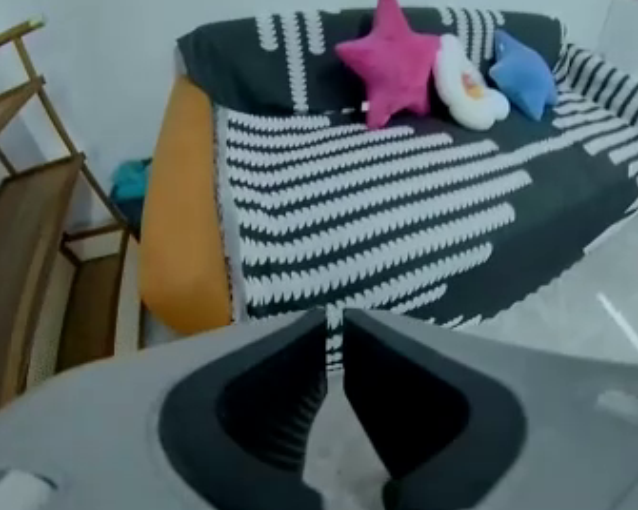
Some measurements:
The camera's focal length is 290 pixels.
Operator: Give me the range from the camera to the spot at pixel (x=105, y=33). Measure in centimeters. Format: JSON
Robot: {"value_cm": 51.1}
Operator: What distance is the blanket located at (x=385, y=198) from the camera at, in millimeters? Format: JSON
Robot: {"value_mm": 570}
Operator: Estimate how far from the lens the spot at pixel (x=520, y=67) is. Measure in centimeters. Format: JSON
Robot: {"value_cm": 64.0}
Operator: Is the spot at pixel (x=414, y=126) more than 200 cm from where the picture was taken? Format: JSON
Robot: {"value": false}
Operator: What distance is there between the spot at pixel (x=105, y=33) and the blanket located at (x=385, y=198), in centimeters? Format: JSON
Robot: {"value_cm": 82.2}
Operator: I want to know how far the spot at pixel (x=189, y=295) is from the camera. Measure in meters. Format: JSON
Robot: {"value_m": 0.387}
